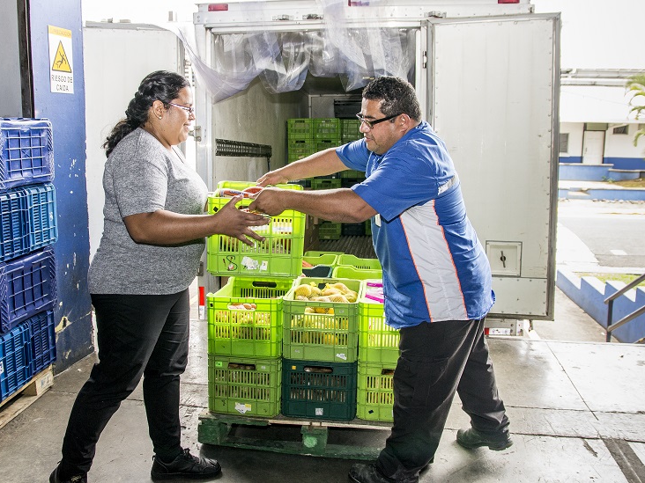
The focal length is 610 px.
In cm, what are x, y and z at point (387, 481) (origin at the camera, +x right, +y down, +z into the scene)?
(32, 121, 309)

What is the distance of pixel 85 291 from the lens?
4.96 m

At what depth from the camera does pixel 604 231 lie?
20.6 m

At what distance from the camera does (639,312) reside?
24.7ft

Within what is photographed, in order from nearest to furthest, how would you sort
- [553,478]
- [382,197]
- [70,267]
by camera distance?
[382,197] < [553,478] < [70,267]

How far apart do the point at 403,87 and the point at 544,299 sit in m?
2.89

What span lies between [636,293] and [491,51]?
699 centimetres

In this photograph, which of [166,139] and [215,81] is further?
[215,81]

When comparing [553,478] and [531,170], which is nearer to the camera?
[553,478]

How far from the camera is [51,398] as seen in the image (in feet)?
13.8

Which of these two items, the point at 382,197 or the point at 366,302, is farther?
the point at 366,302

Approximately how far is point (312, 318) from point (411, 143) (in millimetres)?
1282

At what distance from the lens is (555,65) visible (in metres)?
4.79

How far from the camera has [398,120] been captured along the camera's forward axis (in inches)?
114

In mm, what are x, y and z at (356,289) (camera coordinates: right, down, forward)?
(234, 336, 4257)

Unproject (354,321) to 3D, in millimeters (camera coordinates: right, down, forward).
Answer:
(184, 461, 3532)

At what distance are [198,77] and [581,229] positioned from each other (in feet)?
61.3

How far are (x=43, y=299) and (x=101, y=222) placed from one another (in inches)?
51.5

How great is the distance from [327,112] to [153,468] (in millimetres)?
8607

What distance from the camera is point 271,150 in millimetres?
8145

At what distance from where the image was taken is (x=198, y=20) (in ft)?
16.9

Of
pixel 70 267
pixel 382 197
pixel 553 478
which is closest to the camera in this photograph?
pixel 382 197

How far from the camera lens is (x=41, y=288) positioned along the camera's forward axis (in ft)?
13.6
